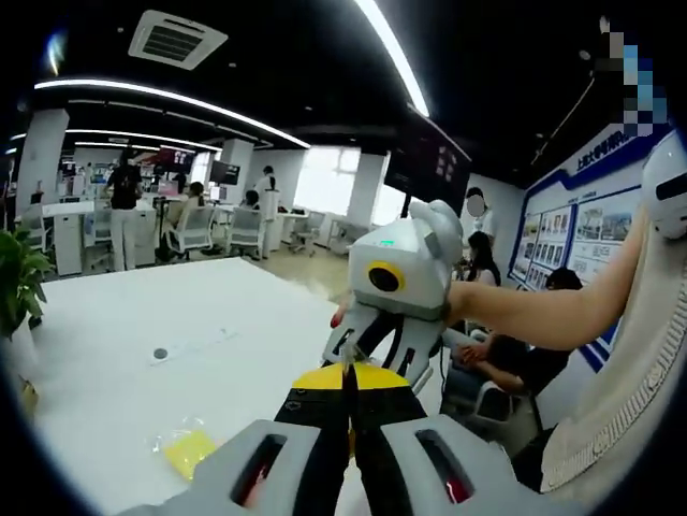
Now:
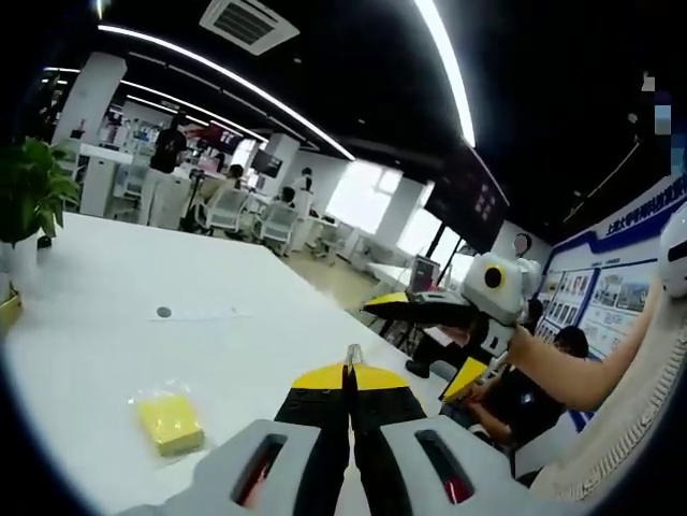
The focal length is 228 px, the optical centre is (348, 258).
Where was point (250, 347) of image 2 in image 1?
[248, 364]
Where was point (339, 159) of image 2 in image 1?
[295, 150]
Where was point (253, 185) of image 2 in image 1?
[217, 197]
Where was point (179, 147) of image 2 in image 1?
[135, 180]
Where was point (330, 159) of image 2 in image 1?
[286, 152]
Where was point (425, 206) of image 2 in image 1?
[385, 181]
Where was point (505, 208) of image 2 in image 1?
[467, 164]
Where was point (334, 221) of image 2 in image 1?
[304, 212]
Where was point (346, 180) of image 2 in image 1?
[306, 169]
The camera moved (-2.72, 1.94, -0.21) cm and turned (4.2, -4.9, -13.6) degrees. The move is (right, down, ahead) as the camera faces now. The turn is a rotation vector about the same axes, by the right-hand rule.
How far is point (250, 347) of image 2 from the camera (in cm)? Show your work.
Match in image 1: (248, 364)
Lens distortion: too large to triangulate
Depth ≈ 47.2 cm
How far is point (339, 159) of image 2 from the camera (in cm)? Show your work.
Match in image 1: (295, 150)
Lens distortion: too large to triangulate
Depth ≈ 598.3 cm
